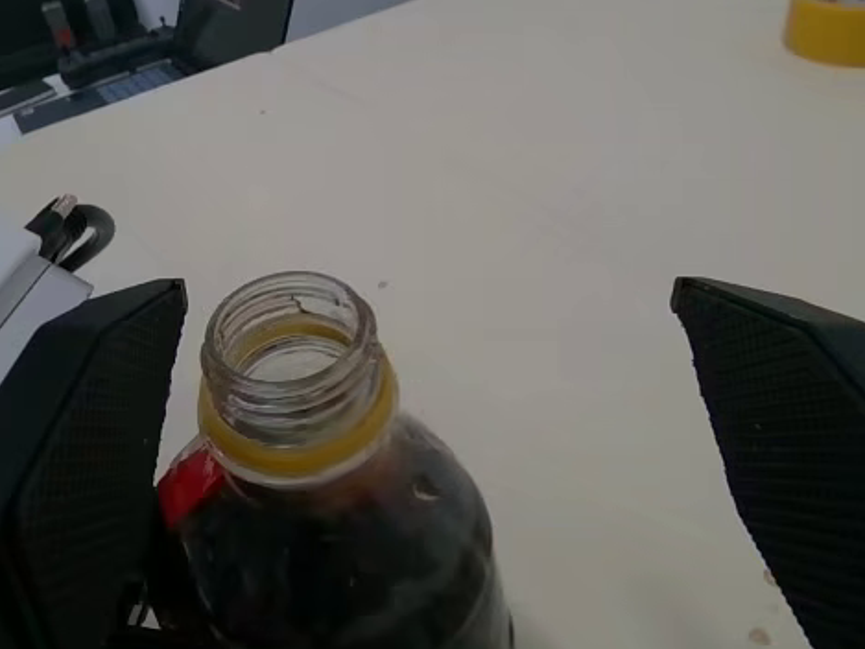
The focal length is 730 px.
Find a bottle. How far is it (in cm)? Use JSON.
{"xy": [334, 528], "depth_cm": 11.6}
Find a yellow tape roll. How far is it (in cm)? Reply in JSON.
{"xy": [858, 15], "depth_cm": 45.9}
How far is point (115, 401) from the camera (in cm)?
7.6
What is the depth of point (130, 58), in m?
1.04
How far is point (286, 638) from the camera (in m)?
0.12
